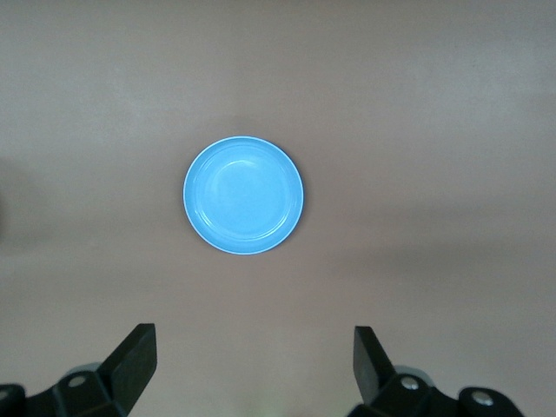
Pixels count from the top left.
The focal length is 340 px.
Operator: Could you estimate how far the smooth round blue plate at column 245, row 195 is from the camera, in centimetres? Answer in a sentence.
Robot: Looking through the camera, the smooth round blue plate at column 245, row 195 is about 57.9 centimeters away.
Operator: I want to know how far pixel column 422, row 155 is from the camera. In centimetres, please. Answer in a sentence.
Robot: Relative to the camera, pixel column 422, row 155 sits at a depth of 56.5 centimeters.
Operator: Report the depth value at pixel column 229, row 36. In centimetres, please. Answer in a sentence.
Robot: Pixel column 229, row 36 sits 53.3 centimeters from the camera.
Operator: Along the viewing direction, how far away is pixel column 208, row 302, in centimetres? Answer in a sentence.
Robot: Relative to the camera, pixel column 208, row 302 sits at a depth of 62.0 centimeters.
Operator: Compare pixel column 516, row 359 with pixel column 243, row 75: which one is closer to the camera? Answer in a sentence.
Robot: From the camera's viewpoint, the closer of pixel column 516, row 359 and pixel column 243, row 75 is pixel column 243, row 75.
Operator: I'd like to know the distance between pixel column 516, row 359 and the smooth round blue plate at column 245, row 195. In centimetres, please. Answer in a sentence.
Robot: The Euclidean distance from pixel column 516, row 359 to the smooth round blue plate at column 245, row 195 measures 59.6 centimeters.
